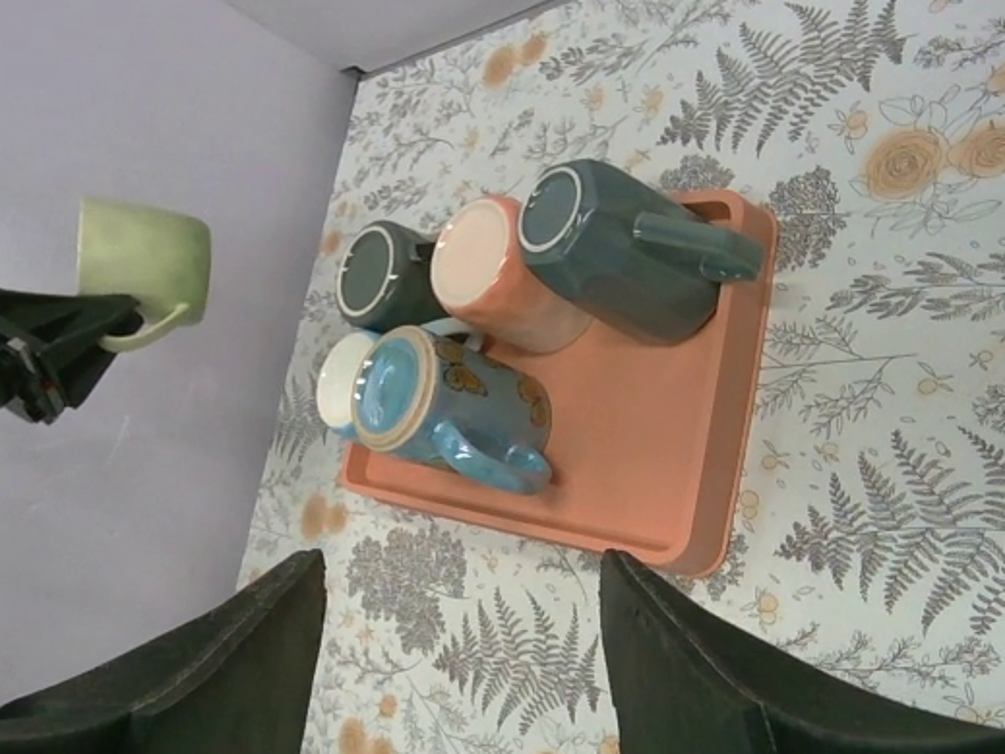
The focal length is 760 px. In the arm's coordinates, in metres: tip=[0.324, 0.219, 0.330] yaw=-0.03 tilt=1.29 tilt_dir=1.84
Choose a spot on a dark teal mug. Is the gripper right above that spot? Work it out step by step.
Dark teal mug: at (607, 239)
Where the gripper would land: (934, 645)
Error right in the picture ≈ -0.088 m
Error up in the picture ≈ 0.203 m
Picture right, in the arm's axes = (cos(yaw), sin(yaw)) = (cos(-0.03), sin(-0.03)) = (1.000, -0.030)
Picture up, in the arm's axes = (-sin(yaw), cos(yaw)) = (0.030, 1.000)
Move = error right × picture right + error up × picture up = -0.088 × (1.000, -0.030) + 0.203 × (0.030, 1.000) = (-0.082, 0.206) m
Goal = tip + move = (0.324, 0.219) + (-0.082, 0.206) = (0.242, 0.425) m
Length of the move = √((-0.082)² + 0.206²) = 0.222 m
Lined up (within 0.02 m)? 0.222 ≥ 0.02, so no
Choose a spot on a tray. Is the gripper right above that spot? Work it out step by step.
Tray: at (649, 417)
Where the gripper would land: (934, 645)
Error right in the picture ≈ -0.133 m
Error up in the picture ≈ 0.145 m
Picture right, in the arm's axes = (cos(yaw), sin(yaw)) = (cos(-0.03), sin(-0.03)) = (1.000, -0.030)
Picture up, in the arm's axes = (-sin(yaw), cos(yaw)) = (0.030, 1.000)
Move = error right × picture right + error up × picture up = -0.133 × (1.000, -0.030) + 0.145 × (0.030, 1.000) = (-0.129, 0.149) m
Goal = tip + move = (0.324, 0.219) + (-0.129, 0.149) = (0.195, 0.368) m
Length of the move = √((-0.129)² + 0.149²) = 0.197 m
Lined up (within 0.02 m)? 0.197 ≥ 0.02, so no
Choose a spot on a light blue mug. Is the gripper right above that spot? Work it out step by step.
Light blue mug: at (434, 404)
Where the gripper would land: (934, 645)
Error right in the picture ≈ -0.214 m
Error up in the picture ≈ 0.147 m
Picture right, in the arm's axes = (cos(yaw), sin(yaw)) = (cos(-0.03), sin(-0.03)) = (1.000, -0.030)
Picture up, in the arm's axes = (-sin(yaw), cos(yaw)) = (0.030, 1.000)
Move = error right × picture right + error up × picture up = -0.214 × (1.000, -0.030) + 0.147 × (0.030, 1.000) = (-0.210, 0.153) m
Goal = tip + move = (0.324, 0.219) + (-0.210, 0.153) = (0.114, 0.372) m
Length of the move = √((-0.210)² + 0.153²) = 0.260 m
Lined up (within 0.02 m)? 0.260 ≥ 0.02, so no
